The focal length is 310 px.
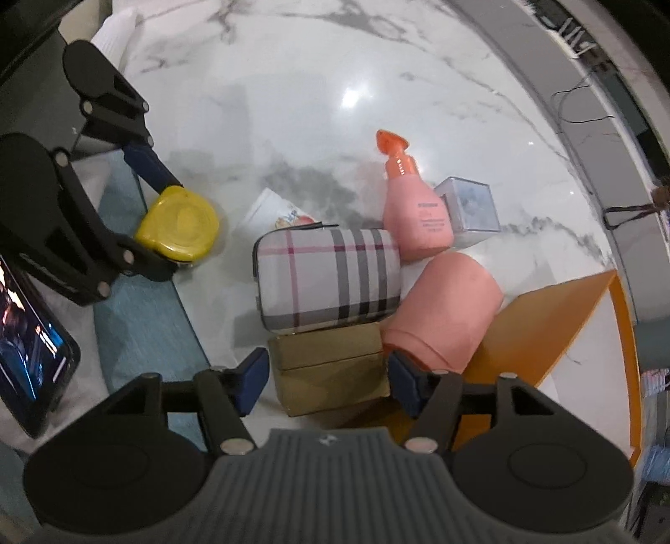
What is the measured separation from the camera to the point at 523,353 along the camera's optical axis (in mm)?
165

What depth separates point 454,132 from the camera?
306 millimetres

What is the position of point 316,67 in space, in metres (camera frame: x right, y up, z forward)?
(-0.014, 0.225, 0.275)

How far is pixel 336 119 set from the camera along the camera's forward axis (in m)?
0.266

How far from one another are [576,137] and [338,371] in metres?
1.707

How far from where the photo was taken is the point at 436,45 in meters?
0.345

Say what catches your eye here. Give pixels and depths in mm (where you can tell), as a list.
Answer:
- small pale-blue carton [473, 205]: 230 mm
- pink pump bottle [415, 209]: 217 mm
- lit phone [29, 343]
- tan cardboard box [331, 368]: 161 mm
- plaid zip case [327, 280]: 190 mm
- orange open-topped box [557, 318]: 177 mm

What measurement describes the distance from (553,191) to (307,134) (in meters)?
0.344

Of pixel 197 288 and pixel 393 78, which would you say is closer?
pixel 197 288

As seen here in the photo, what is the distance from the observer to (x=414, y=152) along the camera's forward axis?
282 millimetres

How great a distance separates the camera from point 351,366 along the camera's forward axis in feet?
0.540

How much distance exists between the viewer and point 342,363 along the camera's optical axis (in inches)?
6.45

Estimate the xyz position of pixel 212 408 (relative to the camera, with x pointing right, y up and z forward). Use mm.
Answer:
(-29, -32, 70)

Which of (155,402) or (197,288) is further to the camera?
(197,288)

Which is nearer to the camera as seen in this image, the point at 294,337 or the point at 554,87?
the point at 294,337

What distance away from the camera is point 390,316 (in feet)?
0.731

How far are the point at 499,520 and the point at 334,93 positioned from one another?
329 mm

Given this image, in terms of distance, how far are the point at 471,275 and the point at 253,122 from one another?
214 mm
